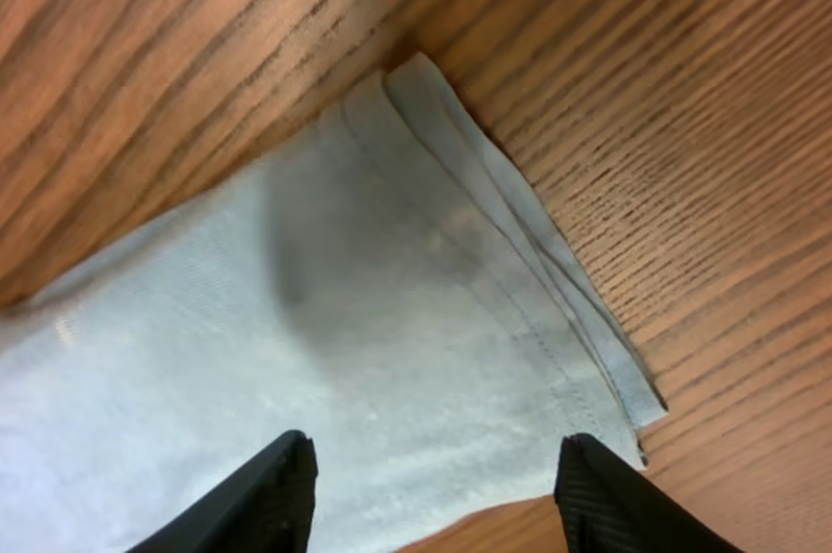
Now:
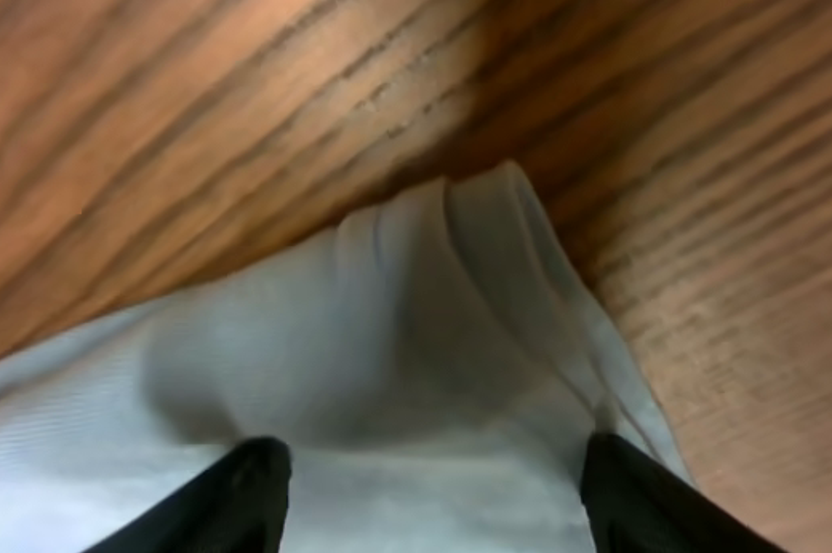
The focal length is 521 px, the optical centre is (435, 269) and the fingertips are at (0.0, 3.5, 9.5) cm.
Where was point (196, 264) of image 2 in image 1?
[221, 165]
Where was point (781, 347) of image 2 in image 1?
[640, 178]
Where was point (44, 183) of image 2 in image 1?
[103, 115]
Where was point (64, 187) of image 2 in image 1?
[119, 117]
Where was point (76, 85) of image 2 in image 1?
[121, 39]
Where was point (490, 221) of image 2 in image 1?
[415, 93]
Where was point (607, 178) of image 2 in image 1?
[499, 66]
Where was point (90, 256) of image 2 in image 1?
[143, 168]
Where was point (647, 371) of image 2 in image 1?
[551, 210]
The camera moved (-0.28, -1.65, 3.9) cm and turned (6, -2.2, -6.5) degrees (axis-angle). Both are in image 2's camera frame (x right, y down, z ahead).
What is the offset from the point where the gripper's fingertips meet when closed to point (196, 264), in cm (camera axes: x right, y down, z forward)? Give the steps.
Same point in image 1: (221, 165)
Lens distortion: small
With the camera's turn undone = (221, 165) rotated by (-6, 2.2, 6.5) degrees = (257, 200)
Disparity in y = 200 - 264 = -64 px
Pixels from centre = 200 - 269 = -69 px
Depth = (focal length × move down - pixels from centre × move ahead) / disparity = (521 × (-1.65) - (-69) × 3.9) / (-64) = (-859.65 - (-269.1)) / (-64) = -590.55 / (-64) = 9.2 cm
Right of the camera = (x - centre x) × depth / focal length = (196 - 435) × 9.2 / 521 = -4.2 cm
Down from the camera = (y - centre y) × depth / focal length = (264 - 269) × 9.2 / 521 = -0.1 cm
From the fingertips = (right, down, depth) - fingertips = (-4.2, -0.1, 9.2) - (0.0, 3.5, 9.5) = (-4.2, -3.6, -0.3) cm
Is that point where the fingertips would close? no
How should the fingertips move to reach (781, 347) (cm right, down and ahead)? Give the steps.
Same point in image 1: (640, 178)
Lens distortion: small
With the camera's turn undone = (640, 178) rotated by (-6, 2.2, 6.5) degrees = (667, 257)
Disparity in x = 667 - 781 = -114 px
Pixels from centre = 667 - 435 = 232 px
Depth = (focal length × move right - pixels from centre × move ahead) / disparity = (521 × (-0.28) - 232 × 3.9) / (-114) = (-145.88 - 904.8) / (-114) = -1050.68 / (-114) = 9.2 cm
Right of the camera = (x - centre x) × depth / focal length = (781 - 435) × 9.2 / 521 = 6.1 cm
Down from the camera = (y - centre y) × depth / focal length = (347 - 269) × 9.2 / 521 = 1.4 cm
From the fingertips = (right, down, depth) - fingertips = (6.1, 1.4, 9.2) - (0.0, 3.5, 9.5) = (6.1, -2.1, -0.3) cm
Is that point where the fingertips would close? no
